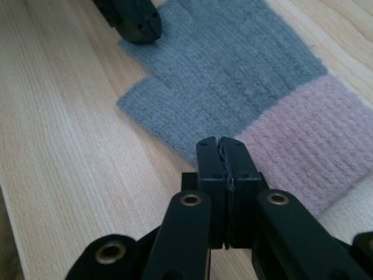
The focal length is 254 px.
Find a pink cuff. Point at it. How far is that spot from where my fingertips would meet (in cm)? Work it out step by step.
Where the fingertips would meet: at (216, 159), depth ≈ 11.2 cm
Pink cuff: at (323, 134), depth ≈ 11.6 cm
Forward = object depth - fingertip depth = 11.6 - 11.2 = 0.4 cm
Right of the fingertips ≈ 5.0 cm
Down from the fingertips ≈ -1.1 cm
Straight-line distance = √(forward² + right² + down²) = √(0.4² + 5.0² + (-1.1)²) = 5.1 cm
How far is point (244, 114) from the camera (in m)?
0.134
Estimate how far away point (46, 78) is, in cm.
16.3
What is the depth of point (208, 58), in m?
0.147
